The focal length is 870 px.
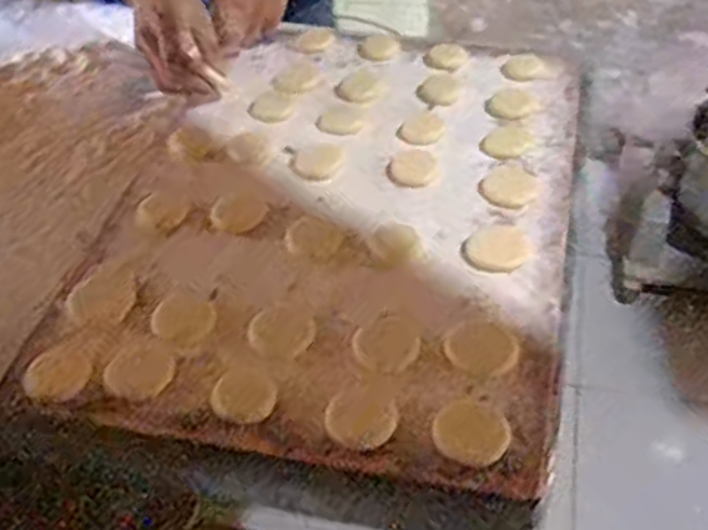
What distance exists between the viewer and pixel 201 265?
0.78m

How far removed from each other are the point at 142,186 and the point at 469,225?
326 mm

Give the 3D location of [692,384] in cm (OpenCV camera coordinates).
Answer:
(75.2, 26.6, 196.0)

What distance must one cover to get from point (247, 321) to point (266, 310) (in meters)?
0.02

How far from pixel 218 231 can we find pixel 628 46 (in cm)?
165.6

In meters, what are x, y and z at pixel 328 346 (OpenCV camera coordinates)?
(-0.021, 0.066, 0.712)

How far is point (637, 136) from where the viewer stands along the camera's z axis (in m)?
2.28

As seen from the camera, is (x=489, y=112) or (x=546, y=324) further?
(x=489, y=112)

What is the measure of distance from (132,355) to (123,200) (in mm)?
213

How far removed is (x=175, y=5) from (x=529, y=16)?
1451 millimetres

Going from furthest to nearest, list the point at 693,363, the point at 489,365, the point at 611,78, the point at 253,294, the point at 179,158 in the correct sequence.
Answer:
the point at 611,78 > the point at 693,363 > the point at 179,158 > the point at 253,294 > the point at 489,365

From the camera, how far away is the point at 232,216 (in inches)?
32.59

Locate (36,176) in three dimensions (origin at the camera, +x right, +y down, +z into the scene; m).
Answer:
(-0.341, -0.095, 0.927)

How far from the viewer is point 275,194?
0.85 meters

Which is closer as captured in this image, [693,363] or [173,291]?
[173,291]

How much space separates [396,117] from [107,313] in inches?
15.13

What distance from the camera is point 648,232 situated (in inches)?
78.65

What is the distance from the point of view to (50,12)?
3.792ft

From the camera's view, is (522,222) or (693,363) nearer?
(522,222)

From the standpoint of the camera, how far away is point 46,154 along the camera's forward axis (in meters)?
0.94

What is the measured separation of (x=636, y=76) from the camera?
2.20 m

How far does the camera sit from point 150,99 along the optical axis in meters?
1.03

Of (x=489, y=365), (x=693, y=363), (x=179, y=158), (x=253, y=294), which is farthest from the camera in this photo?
(x=693, y=363)
